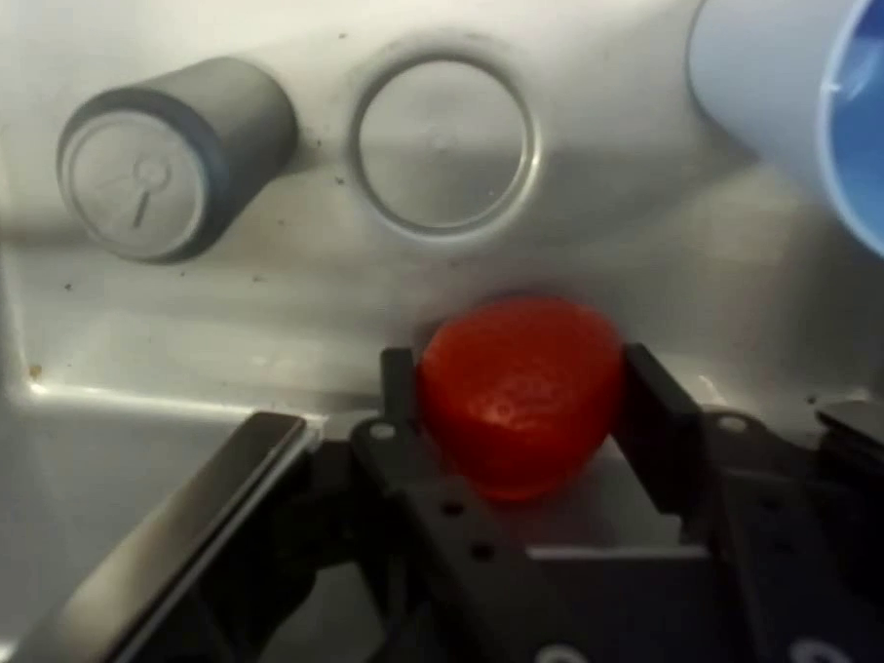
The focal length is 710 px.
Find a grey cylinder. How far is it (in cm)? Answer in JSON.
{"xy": [177, 142], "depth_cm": 11.0}
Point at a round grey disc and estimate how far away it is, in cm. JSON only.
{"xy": [134, 181], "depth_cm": 11.2}
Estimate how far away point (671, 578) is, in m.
0.091
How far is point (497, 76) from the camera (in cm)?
15.5
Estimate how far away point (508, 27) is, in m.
0.151
